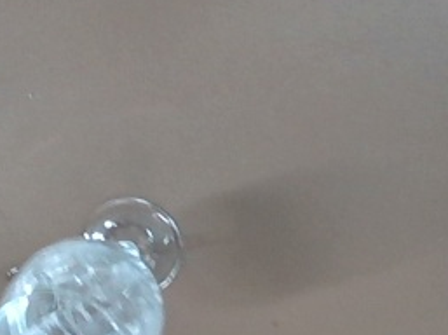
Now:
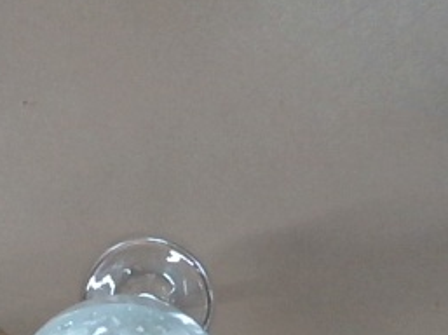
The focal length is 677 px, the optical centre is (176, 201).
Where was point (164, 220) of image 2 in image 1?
[144, 183]
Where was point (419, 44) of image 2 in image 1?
[342, 39]
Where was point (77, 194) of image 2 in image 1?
[75, 165]
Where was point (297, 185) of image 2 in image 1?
[246, 155]
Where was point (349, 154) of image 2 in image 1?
[287, 129]
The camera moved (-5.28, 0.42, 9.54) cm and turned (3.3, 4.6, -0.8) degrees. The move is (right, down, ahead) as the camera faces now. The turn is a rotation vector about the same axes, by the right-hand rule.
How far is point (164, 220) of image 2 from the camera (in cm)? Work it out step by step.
Same point in image 1: (144, 183)
Lens distortion: small
Without the rotation = (144, 183) rotated by (-3.3, -4.6, 0.8) degrees = (89, 221)
Disparity in x = 89 - 164 = -75 px
Pixels from centre = 89 - 176 = -87 px
Depth = (focal length * move right - pixels from centre * move ahead) / disparity = (677 * (-5.28) - (-87) * 9.54) / (-75) = (-3574.56 - (-829.98)) / (-75) = -2744.58 / (-75) = 36.6 cm
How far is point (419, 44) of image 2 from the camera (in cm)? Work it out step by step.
Same point in image 1: (342, 39)
Lens distortion: small
Without the rotation = (342, 39) rotated by (-3.3, -4.6, 0.8) degrees = (286, 84)
Disparity in x = 286 - 419 = -133 px
Pixels from centre = 286 - 176 = 110 px
Depth = (focal length * move right - pixels from centre * move ahead) / disparity = (677 * (-5.28) - 110 * 9.54) / (-133) = (-3574.56 - 1049.4) / (-133) = -4623.96 / (-133) = 34.8 cm
